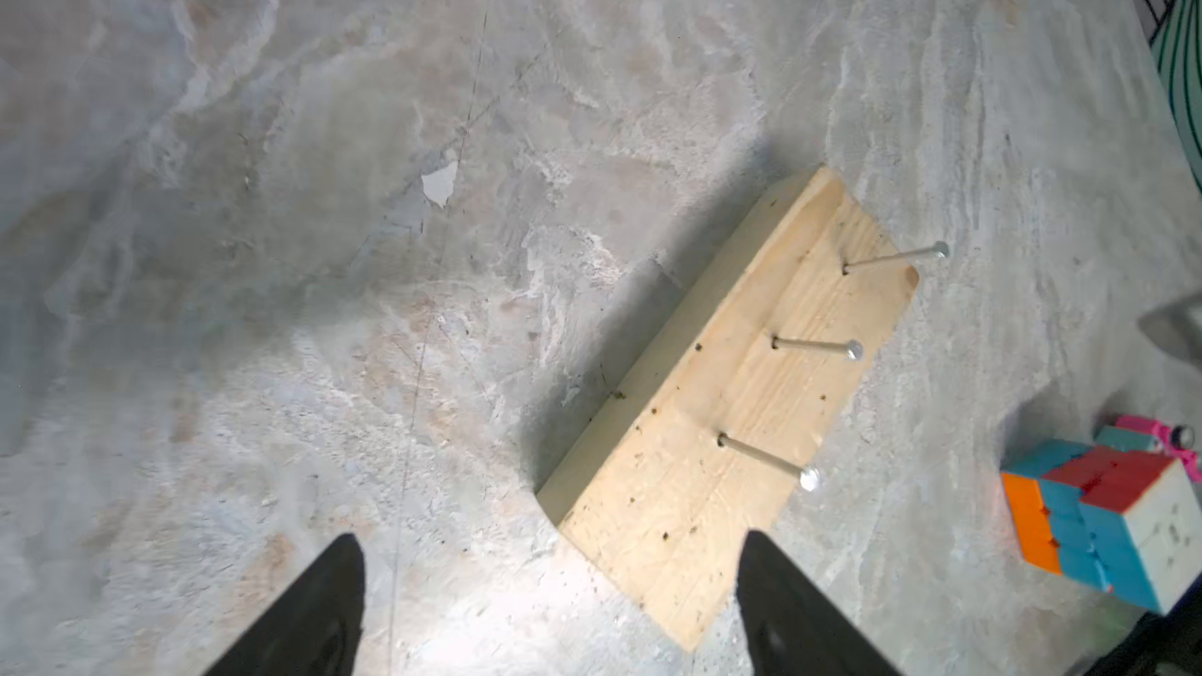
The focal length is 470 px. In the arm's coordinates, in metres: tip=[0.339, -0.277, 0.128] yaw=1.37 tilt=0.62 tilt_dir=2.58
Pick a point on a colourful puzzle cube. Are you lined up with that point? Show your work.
Colourful puzzle cube: pixel (1105, 511)
Going straight down, the gripper lands at: (481, 432)
Offset right in the image ≈ 0.317 m
Offset up in the image ≈ -0.045 m
Image right, in the arm's axes = (cos(yaw), sin(yaw)) = (cos(1.37), sin(1.37)) = (0.199, 0.980)
Image up, in the arm's axes = (-sin(yaw), cos(yaw)) = (-0.980, 0.199)
Move = offset right × image right + offset up × image up = 0.317 × (0.199, 0.980) + (-0.045) × (-0.980, 0.199) = (0.107, 0.302) m
New position = tip + move = (0.339, -0.277) + (0.107, 0.302) = (0.446, 0.025) m
Distance to move = √(0.107² + 0.302²) = 0.320 m
Lined up (within 0.02 m)? 0.320 ≥ 0.02, so no
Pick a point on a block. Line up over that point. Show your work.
Block: pixel (653, 499)
Going straight down, the gripper lands at: (481, 432)
Offset right in the image ≈ 0.066 m
Offset up in the image ≈ -0.021 m
Image right, in the arm's axes = (cos(yaw), sin(yaw)) = (cos(1.37), sin(1.37)) = (0.199, 0.980)
Image up, in the arm's axes = (-sin(yaw), cos(yaw)) = (-0.980, 0.199)
Move = offset right × image right + offset up × image up = 0.066 × (0.199, 0.980) + (-0.021) × (-0.980, 0.199) = (0.034, 0.061) m
New position = tip + move = (0.339, -0.277) + (0.034, 0.061) = (0.373, -0.216) m
Distance to move = √(0.034² + 0.061²) = 0.070 m
Lined up to begin with (within 0.02 m)? 0.070 ≥ 0.02, so no
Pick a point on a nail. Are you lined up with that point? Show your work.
Nail: pixel (938, 252)
Going straight down, the gripper lands at: (481, 432)
Offset right in the image ≈ 0.206 m
Offset up in the image ≈ 0.077 m
Image right, in the arm's axes = (cos(yaw), sin(yaw)) = (cos(1.37), sin(1.37)) = (0.199, 0.980)
Image up, in the arm's axes = (-sin(yaw), cos(yaw)) = (-0.980, 0.199)
Move = offset right × image right + offset up × image up = 0.206 × (0.199, 0.980) + 0.077 × (-0.980, 0.199) = (-0.034, 0.217) m
New position = tip + move = (0.339, -0.277) + (-0.034, 0.217) = (0.305, -0.060) m
Distance to move = √((-0.034)² + 0.217²) = 0.220 m
Lined up (within 0.02 m)? 0.220 ≥ 0.02, so no
